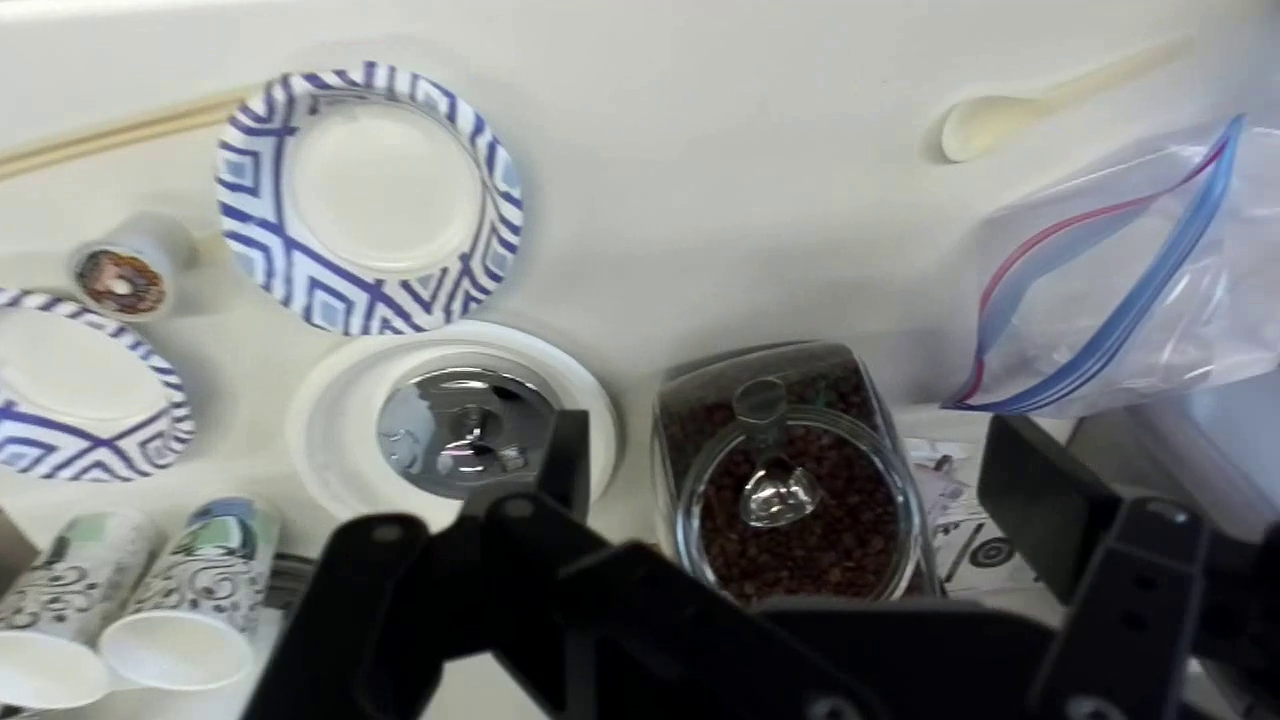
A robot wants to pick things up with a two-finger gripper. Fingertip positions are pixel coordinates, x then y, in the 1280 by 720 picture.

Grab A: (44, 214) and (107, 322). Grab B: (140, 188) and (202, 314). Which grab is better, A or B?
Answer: B

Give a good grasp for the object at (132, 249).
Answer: [[78, 212], [206, 297]]

